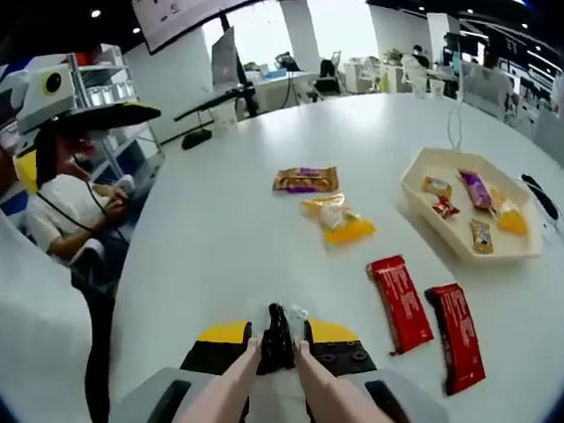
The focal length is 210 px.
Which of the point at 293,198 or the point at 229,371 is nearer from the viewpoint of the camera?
the point at 229,371

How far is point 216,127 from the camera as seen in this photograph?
0.542 m

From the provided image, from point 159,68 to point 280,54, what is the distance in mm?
2503

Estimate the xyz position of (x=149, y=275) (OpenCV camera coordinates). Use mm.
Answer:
(-163, 77, 215)

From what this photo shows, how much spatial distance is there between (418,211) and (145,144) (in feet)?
13.520

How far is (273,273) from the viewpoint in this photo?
0.620ft

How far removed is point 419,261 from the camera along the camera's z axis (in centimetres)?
16.2

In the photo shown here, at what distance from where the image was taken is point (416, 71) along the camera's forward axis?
2.141m

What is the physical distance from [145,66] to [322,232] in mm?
4276

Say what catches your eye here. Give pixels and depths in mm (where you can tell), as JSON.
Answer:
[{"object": "brown packet", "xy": [305, 180], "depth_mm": 266}, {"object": "cream tray", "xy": [413, 187]}, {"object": "dark cable", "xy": [539, 195]}, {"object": "yellow packet", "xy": [338, 220], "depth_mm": 200}]

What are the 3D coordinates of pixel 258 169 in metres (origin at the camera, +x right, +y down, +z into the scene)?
(-0.039, -0.070, 0.345)

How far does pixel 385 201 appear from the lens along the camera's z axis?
0.751ft

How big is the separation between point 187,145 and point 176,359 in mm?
557

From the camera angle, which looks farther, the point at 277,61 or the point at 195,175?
the point at 277,61

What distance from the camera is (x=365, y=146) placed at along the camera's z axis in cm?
34.0

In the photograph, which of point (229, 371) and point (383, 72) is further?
point (383, 72)

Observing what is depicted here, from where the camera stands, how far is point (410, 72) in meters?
2.268

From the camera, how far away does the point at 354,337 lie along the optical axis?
0.255 ft
